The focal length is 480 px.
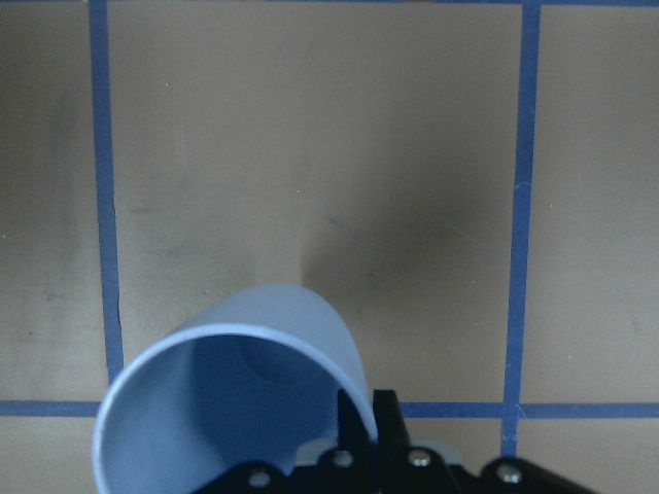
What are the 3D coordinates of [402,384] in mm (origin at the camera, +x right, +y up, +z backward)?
(42, -82, -285)

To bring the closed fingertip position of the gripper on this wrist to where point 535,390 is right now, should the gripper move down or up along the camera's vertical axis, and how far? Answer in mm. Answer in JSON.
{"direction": "down", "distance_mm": 28}

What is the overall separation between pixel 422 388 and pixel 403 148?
141 millimetres

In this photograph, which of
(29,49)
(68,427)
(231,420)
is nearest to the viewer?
(231,420)

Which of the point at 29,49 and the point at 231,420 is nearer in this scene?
the point at 231,420

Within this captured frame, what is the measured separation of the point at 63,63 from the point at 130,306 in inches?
5.47

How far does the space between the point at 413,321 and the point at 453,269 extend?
3.8 centimetres

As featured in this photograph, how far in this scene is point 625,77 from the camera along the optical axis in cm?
26.3

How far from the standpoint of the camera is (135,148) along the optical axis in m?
0.266

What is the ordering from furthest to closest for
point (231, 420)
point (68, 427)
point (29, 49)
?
point (68, 427) → point (29, 49) → point (231, 420)

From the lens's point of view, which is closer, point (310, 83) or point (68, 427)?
point (310, 83)

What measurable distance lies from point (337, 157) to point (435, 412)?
0.162 meters

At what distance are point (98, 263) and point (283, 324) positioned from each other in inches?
7.10

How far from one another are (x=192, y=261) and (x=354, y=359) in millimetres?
140

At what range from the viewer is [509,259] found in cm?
27.6

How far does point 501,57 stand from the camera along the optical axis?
0.261 meters

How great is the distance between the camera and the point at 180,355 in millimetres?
180

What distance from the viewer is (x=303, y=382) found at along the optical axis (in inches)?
9.36

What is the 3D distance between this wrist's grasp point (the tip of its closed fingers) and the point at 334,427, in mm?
44

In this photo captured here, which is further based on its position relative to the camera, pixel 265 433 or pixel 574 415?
pixel 574 415

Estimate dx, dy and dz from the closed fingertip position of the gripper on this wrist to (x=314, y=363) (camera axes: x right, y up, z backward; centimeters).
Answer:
(-2.0, 0.0, -7.8)

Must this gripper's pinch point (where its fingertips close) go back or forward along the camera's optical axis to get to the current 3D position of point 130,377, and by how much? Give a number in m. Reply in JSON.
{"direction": "back", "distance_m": 0.027}

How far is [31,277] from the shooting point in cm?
27.5

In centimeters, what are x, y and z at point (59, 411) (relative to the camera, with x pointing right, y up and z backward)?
(-16.3, -9.8, -28.6)

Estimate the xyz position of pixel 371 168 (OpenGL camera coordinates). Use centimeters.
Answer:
(2.2, 4.4, -26.9)

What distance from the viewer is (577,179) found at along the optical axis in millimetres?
270

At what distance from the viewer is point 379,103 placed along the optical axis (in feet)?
0.867
